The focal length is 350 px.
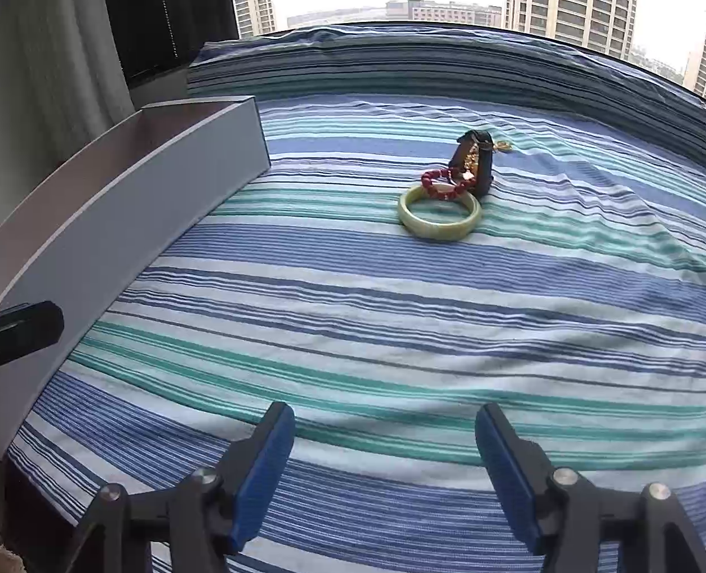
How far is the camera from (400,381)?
212 millimetres

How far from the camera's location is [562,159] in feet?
1.271

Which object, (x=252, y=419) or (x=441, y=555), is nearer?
(x=441, y=555)

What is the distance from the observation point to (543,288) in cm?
24.7

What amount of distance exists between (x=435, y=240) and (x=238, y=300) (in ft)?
0.573

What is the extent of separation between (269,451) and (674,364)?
293 millimetres

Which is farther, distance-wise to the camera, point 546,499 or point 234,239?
point 234,239

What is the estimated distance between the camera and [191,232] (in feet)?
1.153

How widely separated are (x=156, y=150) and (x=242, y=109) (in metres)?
0.110

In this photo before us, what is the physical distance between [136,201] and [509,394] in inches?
14.08

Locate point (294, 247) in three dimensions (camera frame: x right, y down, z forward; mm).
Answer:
(-53, -35, 310)

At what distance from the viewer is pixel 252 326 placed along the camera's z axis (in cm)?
25.6

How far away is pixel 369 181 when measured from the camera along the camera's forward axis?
1.219 ft

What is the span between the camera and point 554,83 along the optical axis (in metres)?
0.485

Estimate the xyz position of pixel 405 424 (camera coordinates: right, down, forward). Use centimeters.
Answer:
(3.0, 8.1, 19.2)

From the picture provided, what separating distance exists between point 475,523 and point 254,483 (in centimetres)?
13.8

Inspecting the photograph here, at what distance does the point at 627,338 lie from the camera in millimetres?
204

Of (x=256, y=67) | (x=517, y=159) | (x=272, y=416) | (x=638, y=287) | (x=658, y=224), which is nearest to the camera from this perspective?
(x=272, y=416)

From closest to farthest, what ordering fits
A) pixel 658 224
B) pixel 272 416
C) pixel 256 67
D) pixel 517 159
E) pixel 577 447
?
pixel 272 416 < pixel 577 447 < pixel 658 224 < pixel 517 159 < pixel 256 67

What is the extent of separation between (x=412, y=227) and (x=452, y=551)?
0.253m

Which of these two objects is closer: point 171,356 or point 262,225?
point 171,356

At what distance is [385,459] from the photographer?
0.179 m

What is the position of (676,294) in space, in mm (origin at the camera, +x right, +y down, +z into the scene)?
(304, 0, 220)
